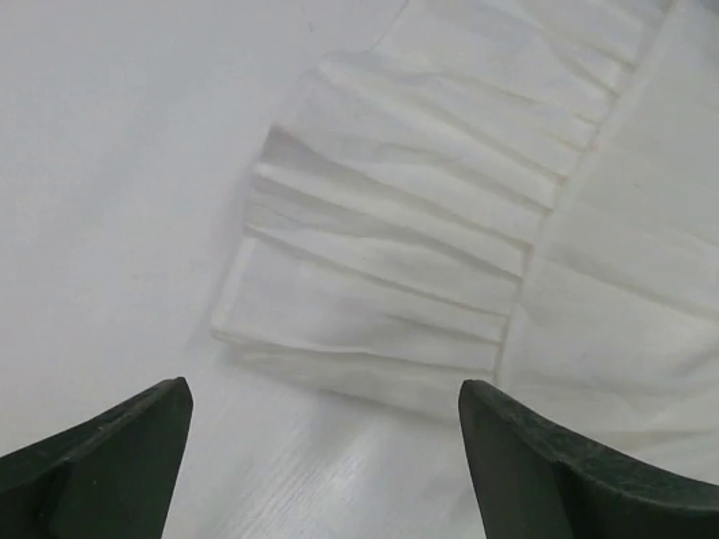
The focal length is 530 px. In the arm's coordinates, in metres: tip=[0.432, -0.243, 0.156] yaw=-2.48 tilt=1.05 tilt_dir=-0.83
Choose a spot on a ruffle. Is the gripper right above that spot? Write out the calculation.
Ruffle: pixel (408, 270)
Spot straight below the gripper: (369, 400)
Gap right in the image ~ 0.023 m
Gap up in the image ~ 0.071 m
Image right, in the arm's axes = (cos(yaw), sin(yaw)) = (cos(-2.48), sin(-2.48)) = (-0.789, -0.614)
Image up, in the arm's axes = (-sin(yaw), cos(yaw)) = (0.614, -0.789)
Move = gap right * image right + gap up * image up = 0.023 * (-0.789, -0.614) + 0.071 * (0.614, -0.789) = (0.025, -0.070) m
Goal = tip + move = (0.432, -0.243) + (0.025, -0.070) = (0.457, -0.313) m
Distance to move = sqrt(0.025**2 + (-0.070)**2) = 0.074 m
Lined up (within 0.02 m)? 0.074 >= 0.02, so no
